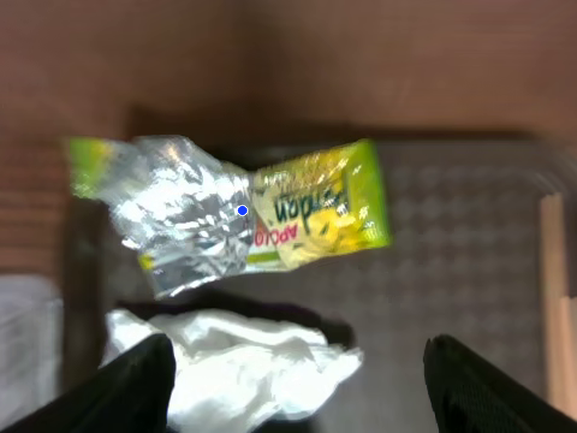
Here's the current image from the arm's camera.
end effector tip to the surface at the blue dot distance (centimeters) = 10.9
